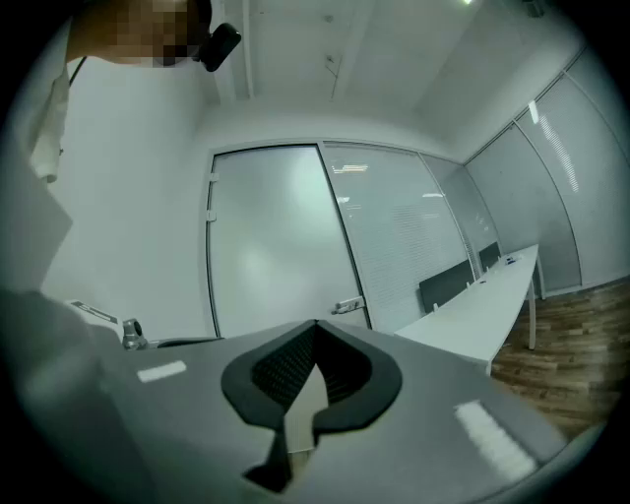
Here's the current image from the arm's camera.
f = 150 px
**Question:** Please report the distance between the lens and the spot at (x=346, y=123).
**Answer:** 1.263 m

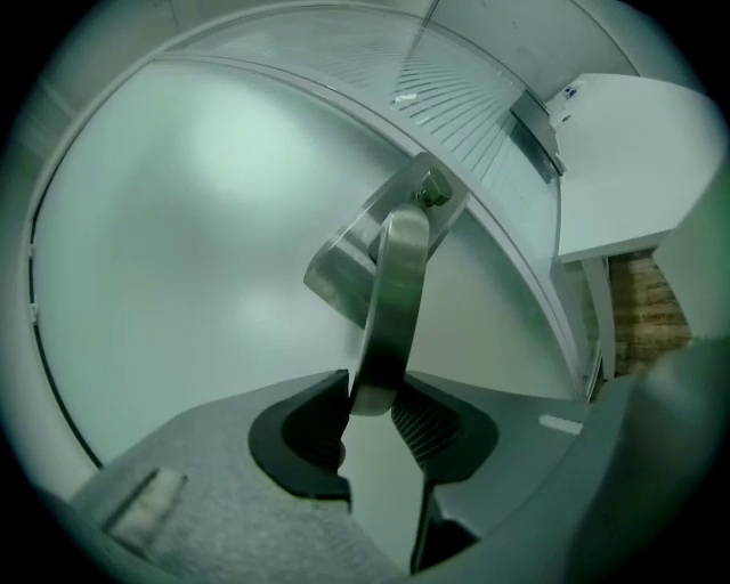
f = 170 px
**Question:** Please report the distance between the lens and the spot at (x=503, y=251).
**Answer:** 0.198 m

